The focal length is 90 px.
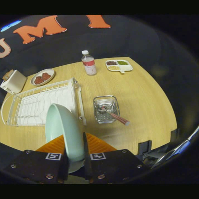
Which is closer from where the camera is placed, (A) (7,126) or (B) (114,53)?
(A) (7,126)

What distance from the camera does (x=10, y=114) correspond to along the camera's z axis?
306 mm

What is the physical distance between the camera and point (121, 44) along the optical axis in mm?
563

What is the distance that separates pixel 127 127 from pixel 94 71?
36.1 centimetres

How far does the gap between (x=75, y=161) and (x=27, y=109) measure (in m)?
0.49

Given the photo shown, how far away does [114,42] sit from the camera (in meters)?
0.54

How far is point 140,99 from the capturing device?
16.60 inches

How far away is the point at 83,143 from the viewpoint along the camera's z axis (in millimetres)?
104

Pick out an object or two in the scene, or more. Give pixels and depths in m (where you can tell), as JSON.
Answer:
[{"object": "dish rack", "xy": [38, 106], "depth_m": 0.400}, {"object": "plate", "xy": [63, 130]}]

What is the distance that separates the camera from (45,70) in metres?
0.55

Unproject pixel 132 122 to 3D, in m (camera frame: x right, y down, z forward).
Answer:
(0.145, 0.107, 0.363)

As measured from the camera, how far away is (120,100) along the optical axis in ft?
1.39

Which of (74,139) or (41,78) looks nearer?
(74,139)

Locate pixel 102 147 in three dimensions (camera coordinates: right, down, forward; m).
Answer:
(0.007, 0.065, 0.096)

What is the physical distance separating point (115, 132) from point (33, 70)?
0.78m

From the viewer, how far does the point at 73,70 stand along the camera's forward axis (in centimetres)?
54.1

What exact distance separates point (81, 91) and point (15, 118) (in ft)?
1.46

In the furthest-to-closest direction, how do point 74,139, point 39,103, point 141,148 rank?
point 39,103 > point 141,148 > point 74,139
